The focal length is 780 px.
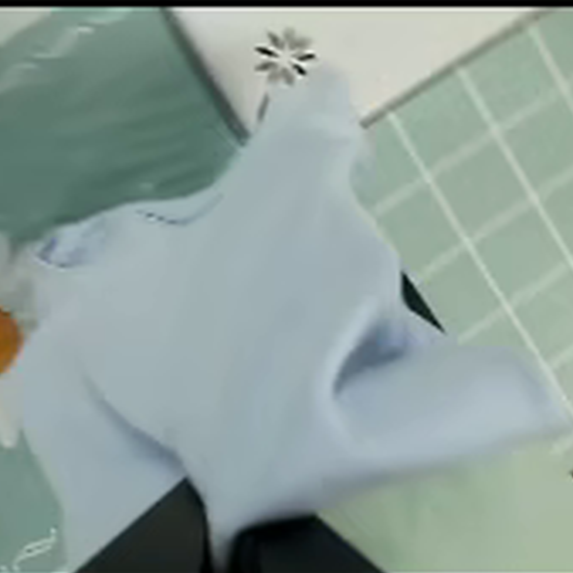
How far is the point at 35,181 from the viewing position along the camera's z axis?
45.2 centimetres

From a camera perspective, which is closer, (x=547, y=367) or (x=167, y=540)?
(x=167, y=540)

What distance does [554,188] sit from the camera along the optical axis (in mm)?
529

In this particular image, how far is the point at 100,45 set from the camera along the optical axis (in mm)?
463

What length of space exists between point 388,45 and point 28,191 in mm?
240

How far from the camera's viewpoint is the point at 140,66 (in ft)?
1.535

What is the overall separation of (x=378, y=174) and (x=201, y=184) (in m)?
0.113

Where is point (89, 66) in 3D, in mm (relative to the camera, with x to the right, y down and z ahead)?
(-117, -131, 462)

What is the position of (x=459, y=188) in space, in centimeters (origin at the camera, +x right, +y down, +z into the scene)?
(11.0, -6.2, 51.3)

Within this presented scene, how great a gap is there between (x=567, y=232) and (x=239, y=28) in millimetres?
249

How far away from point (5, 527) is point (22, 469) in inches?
1.36

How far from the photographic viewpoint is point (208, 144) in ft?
1.558

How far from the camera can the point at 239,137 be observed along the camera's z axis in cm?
47.9

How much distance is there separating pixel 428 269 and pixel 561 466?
157 millimetres

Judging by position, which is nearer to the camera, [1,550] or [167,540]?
[167,540]

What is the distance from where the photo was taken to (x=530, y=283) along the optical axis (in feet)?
1.712

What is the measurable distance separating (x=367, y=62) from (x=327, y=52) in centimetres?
2.7

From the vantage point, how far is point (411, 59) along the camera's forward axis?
1.666 feet

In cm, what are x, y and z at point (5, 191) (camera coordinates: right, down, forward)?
(-16.5, -5.6, 44.8)

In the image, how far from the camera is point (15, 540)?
1.417 feet

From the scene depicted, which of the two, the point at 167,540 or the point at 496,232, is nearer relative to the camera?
the point at 167,540
